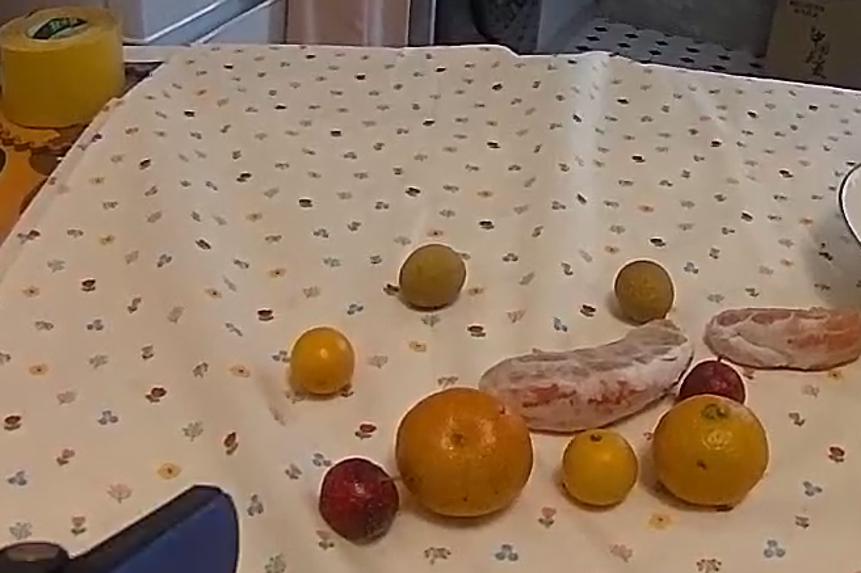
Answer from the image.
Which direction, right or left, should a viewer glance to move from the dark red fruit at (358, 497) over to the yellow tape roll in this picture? left
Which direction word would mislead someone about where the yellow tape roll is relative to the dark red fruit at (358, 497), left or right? right
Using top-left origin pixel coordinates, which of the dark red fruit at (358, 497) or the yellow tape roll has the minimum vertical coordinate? the yellow tape roll
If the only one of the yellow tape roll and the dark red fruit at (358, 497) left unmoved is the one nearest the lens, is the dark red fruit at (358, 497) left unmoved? yes
